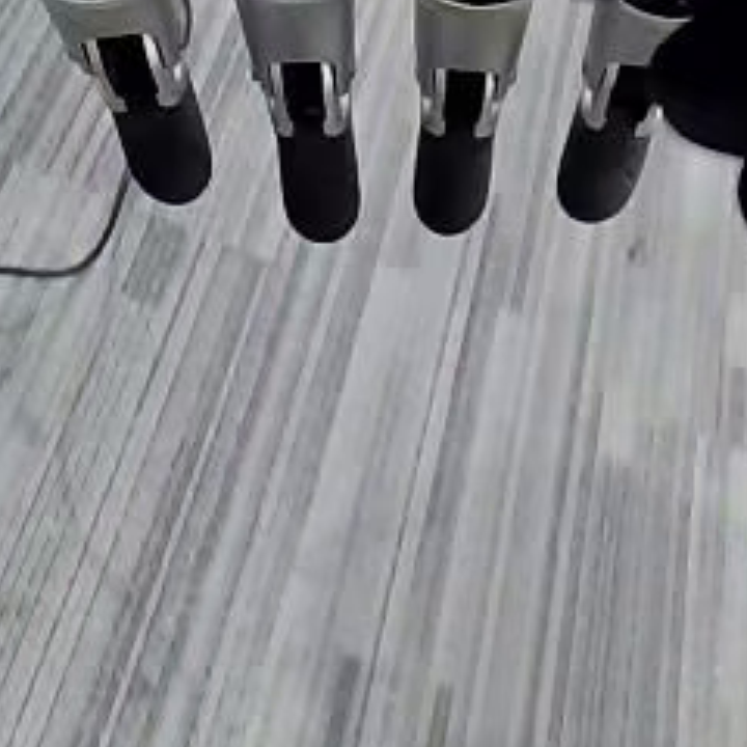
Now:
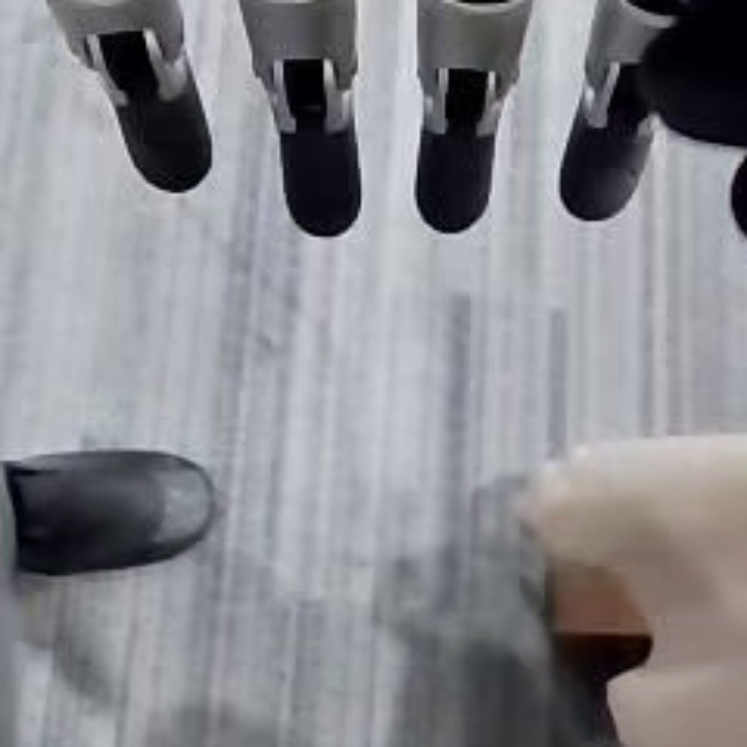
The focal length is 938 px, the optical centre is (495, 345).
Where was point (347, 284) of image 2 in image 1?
[238, 631]
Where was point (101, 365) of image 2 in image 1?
out of view
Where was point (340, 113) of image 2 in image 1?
on the gripper
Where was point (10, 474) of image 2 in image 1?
out of view
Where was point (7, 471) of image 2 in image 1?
out of view
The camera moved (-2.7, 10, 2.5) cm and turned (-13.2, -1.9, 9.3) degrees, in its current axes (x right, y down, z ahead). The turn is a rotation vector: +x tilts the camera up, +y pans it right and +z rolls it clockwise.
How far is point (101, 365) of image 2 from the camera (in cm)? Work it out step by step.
Same point in image 1: out of view, so can't triangulate
Depth ≈ 57.2 cm
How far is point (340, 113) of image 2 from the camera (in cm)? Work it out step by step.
Same point in image 1: it moves with the camera, so can't triangulate
Depth ≈ 16.4 cm
